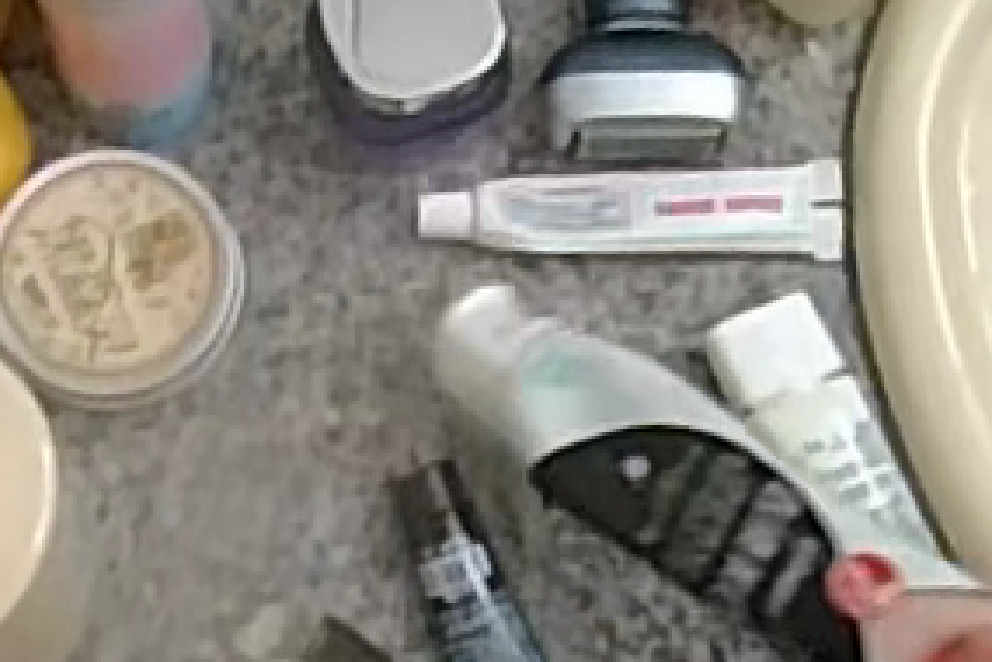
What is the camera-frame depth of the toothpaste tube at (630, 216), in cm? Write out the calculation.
Edges: (414, 211), (845, 211)
Real size across the line of sight ≈ 12.5 cm
Apparent size = 845 − 414 = 431 px
Focal length ≈ 2100 px
Depth = focal length × real size ÷ apparent size = 2100 × 12.5 ÷ 431 = 60.9 cm
